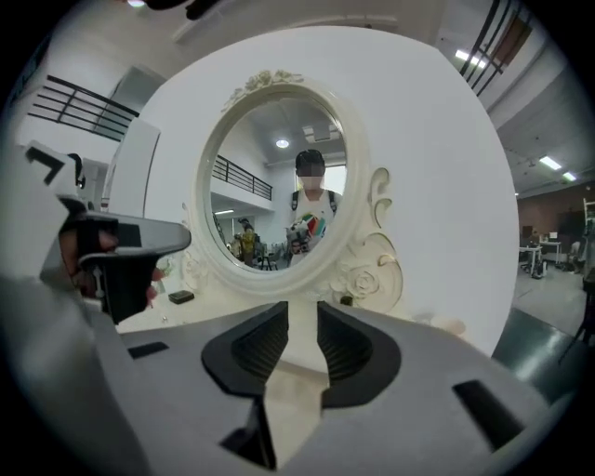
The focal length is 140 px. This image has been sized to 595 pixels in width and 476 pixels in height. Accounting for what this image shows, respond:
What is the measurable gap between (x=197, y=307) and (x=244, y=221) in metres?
0.35

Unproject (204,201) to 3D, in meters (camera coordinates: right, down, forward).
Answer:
(-0.313, -0.113, 0.411)

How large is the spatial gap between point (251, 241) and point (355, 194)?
283mm

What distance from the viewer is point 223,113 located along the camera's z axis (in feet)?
1.17

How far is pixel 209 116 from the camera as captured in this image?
0.41 meters

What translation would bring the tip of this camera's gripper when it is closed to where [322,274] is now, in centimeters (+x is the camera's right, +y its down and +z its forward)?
(5.6, 3.0, 17.5)

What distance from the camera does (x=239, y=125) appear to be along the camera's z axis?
399 mm

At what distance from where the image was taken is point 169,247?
0.315ft

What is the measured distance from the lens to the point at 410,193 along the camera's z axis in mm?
241

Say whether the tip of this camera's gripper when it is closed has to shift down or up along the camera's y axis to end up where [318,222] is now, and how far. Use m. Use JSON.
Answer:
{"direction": "up", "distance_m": 0.081}

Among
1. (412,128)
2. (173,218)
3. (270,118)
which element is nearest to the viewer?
(412,128)

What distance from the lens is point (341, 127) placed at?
0.27 m

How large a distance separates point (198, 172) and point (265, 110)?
1.013 ft

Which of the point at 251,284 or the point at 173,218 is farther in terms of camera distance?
the point at 173,218

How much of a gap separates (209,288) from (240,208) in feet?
0.89

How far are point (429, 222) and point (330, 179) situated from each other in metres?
0.24

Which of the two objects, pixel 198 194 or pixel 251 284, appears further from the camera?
pixel 198 194

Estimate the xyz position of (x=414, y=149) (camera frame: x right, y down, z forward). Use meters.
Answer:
(0.265, -0.197, 0.236)

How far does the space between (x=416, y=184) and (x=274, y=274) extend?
1.230ft

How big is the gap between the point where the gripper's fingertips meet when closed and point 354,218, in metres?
0.21

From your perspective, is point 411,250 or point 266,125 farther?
point 266,125

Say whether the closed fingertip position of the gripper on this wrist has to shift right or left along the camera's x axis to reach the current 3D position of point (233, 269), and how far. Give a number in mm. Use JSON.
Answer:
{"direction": "left", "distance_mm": 169}

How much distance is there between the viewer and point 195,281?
0.39 metres

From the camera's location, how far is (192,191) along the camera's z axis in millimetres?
390

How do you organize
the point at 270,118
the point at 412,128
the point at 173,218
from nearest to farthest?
1. the point at 412,128
2. the point at 270,118
3. the point at 173,218

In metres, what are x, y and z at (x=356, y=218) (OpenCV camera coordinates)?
(0.112, -0.033, 0.259)

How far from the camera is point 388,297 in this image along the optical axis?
0.813 ft
